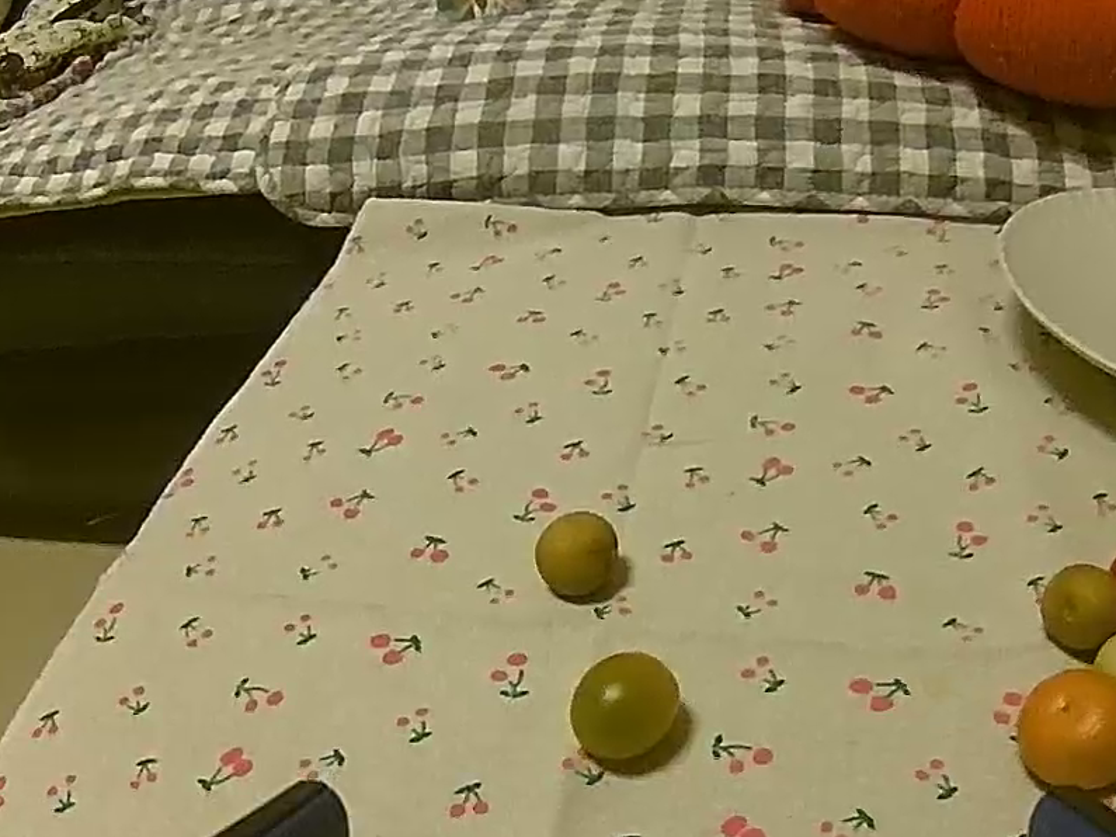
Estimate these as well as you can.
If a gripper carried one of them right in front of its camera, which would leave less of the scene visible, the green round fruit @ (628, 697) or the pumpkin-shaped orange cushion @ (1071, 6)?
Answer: The pumpkin-shaped orange cushion.
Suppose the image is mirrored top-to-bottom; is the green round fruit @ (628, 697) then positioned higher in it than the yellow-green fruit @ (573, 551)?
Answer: Yes.
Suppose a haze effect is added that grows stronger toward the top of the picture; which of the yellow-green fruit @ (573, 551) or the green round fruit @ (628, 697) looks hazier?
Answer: The yellow-green fruit.
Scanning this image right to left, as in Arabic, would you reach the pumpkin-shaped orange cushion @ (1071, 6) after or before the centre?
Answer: Before.
